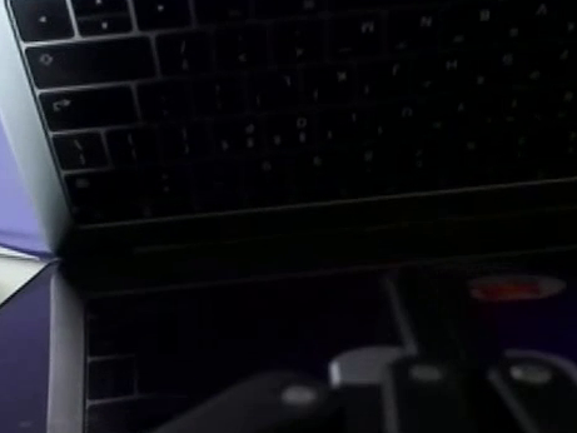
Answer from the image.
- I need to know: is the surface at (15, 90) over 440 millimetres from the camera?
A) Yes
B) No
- B
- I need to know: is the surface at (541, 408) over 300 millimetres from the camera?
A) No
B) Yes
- A
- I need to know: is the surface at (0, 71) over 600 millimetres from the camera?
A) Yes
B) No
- B
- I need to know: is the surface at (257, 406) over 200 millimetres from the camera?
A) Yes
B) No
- B
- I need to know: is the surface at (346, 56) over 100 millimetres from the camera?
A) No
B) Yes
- B
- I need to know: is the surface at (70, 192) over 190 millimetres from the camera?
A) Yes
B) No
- A
